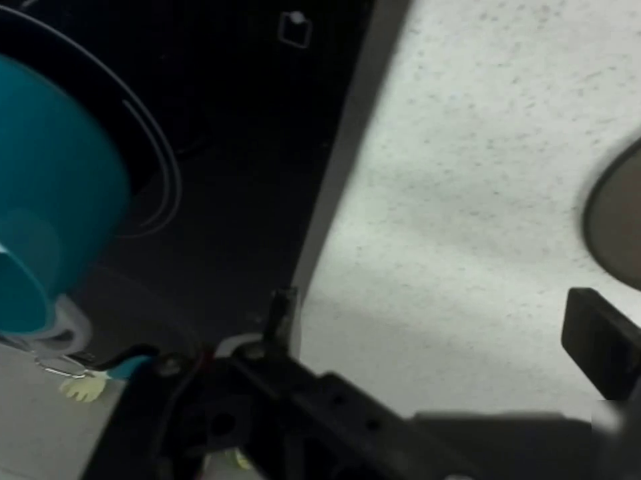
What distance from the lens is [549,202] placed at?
8.22 inches

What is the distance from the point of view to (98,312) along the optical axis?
1.344 feet

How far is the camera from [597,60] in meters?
0.161

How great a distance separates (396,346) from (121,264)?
0.195m

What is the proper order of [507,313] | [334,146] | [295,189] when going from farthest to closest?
[507,313] → [295,189] → [334,146]

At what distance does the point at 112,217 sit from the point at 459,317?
19.8cm

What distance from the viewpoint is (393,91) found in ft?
0.623

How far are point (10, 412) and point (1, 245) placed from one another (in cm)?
44.2

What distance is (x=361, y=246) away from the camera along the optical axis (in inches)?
10.39

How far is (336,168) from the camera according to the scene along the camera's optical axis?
222 mm

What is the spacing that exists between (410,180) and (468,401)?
0.219 meters

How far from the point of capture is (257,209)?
257 millimetres

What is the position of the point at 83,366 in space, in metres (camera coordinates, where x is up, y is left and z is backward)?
(-0.128, 0.239, -0.502)

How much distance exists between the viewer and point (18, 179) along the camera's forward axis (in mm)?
189

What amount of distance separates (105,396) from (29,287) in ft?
1.078

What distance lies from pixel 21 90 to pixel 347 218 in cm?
15.1

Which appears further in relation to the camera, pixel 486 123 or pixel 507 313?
pixel 507 313

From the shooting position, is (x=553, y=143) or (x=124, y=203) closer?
(x=553, y=143)

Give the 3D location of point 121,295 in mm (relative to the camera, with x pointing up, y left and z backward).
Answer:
(-42, 150, -375)

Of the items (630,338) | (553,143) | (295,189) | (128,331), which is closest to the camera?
(630,338)

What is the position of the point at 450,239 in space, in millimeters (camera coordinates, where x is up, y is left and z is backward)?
(0, -65, -242)

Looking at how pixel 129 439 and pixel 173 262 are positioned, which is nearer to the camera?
pixel 129 439

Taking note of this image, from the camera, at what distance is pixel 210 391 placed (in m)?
0.111
